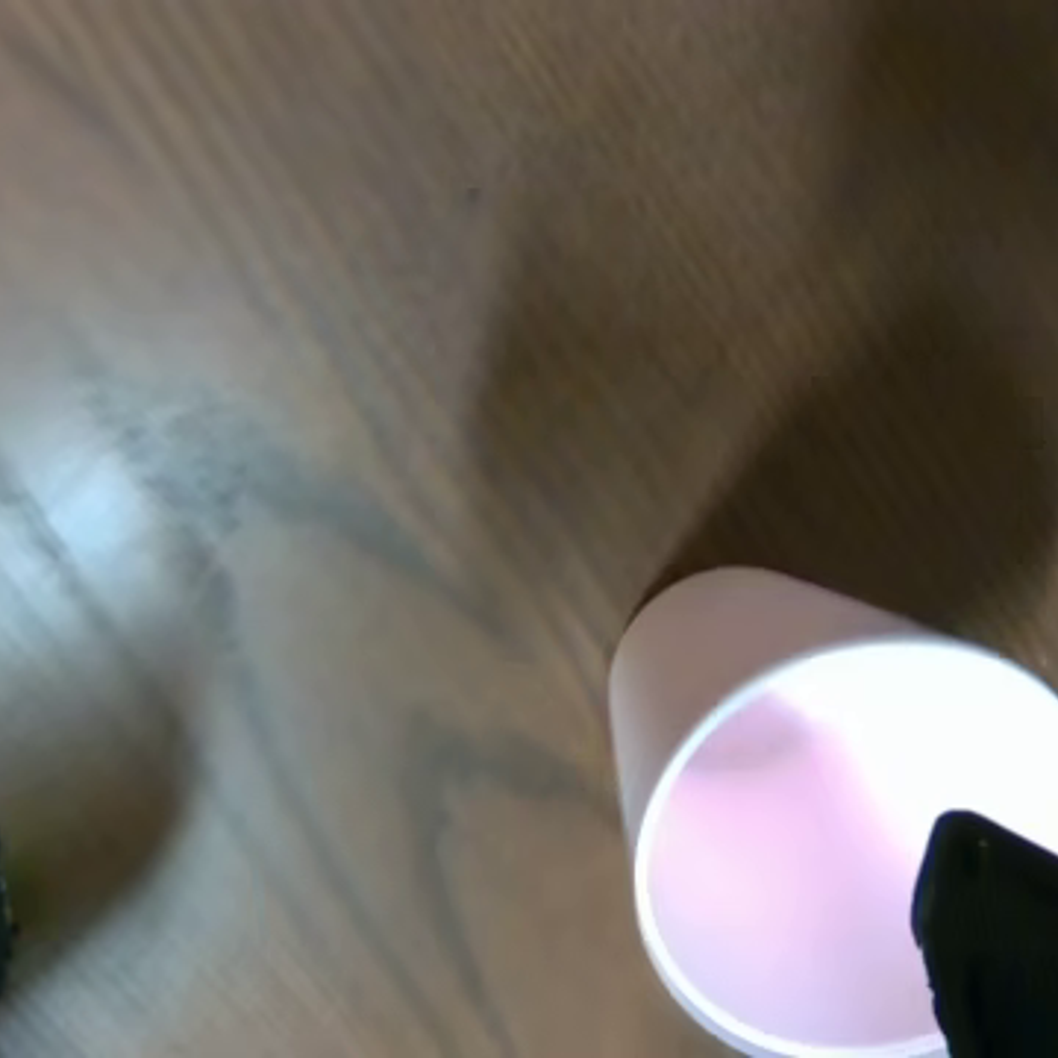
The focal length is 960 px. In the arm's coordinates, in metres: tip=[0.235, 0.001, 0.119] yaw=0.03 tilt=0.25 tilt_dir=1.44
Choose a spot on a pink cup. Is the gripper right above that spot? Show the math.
Pink cup: pixel (818, 724)
Spot straight below the gripper: (415, 558)
Gap right in the image ≈ 0.096 m
Gap up in the image ≈ -0.038 m
Image right, in the arm's axes = (cos(yaw), sin(yaw)) = (cos(0.03), sin(0.03)) = (1.000, 0.030)
Image up, in the arm's axes = (-sin(yaw), cos(yaw)) = (-0.030, 1.000)
Move = gap right * image right + gap up * image up = 0.096 * (1.000, 0.030) + (-0.038) * (-0.030, 1.000) = (0.097, -0.035) m
New position = tip + move = (0.235, 0.001) + (0.097, -0.035) = (0.332, -0.034) m
Distance to move = sqrt(0.097^2 + (-0.035)^2) = 0.103 m
Lined up (within 0.02 m)? 0.103 >= 0.02, so no
